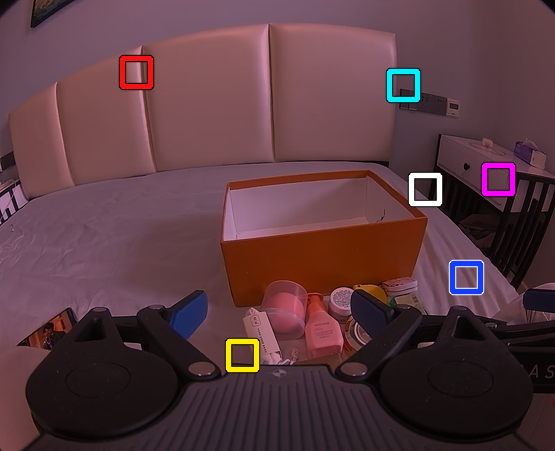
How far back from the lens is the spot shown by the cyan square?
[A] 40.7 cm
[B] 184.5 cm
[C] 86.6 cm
C
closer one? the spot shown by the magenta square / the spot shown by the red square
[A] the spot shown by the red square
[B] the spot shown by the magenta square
B
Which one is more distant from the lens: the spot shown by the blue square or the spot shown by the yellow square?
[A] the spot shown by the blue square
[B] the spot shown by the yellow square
A
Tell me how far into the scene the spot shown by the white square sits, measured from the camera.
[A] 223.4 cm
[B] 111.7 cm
B
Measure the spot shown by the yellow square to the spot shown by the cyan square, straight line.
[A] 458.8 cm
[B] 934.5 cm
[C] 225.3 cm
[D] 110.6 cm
D
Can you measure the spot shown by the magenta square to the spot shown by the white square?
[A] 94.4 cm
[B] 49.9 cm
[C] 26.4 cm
B
